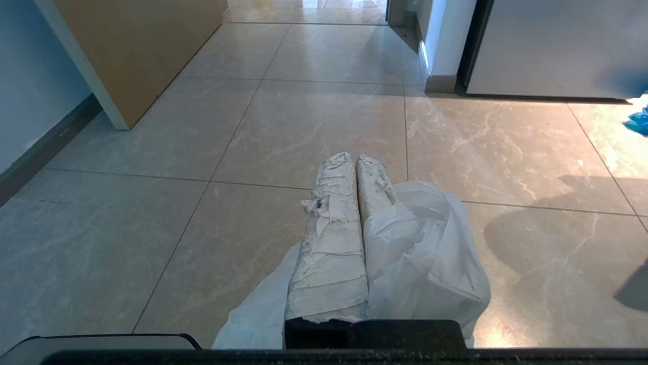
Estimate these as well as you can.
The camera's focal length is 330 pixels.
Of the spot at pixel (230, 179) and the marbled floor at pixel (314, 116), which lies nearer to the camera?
The spot at pixel (230, 179)
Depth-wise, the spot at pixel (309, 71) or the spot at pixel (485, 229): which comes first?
The spot at pixel (485, 229)
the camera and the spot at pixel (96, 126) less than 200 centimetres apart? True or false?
True
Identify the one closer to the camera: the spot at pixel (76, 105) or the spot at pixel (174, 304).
The spot at pixel (174, 304)
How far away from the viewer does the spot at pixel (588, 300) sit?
75.0 centimetres
